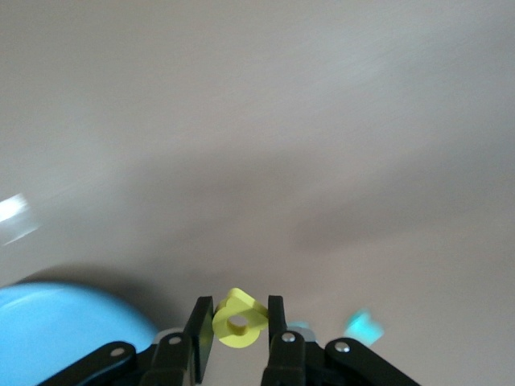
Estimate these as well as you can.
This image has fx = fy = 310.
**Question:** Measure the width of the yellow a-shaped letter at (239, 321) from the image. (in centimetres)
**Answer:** approx. 2.5cm

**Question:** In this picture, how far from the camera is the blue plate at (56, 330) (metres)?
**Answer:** approx. 0.253m

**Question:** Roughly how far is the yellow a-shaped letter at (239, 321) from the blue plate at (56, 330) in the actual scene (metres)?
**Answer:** approx. 0.190m

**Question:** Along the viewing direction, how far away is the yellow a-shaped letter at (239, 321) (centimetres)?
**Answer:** approx. 15.6cm

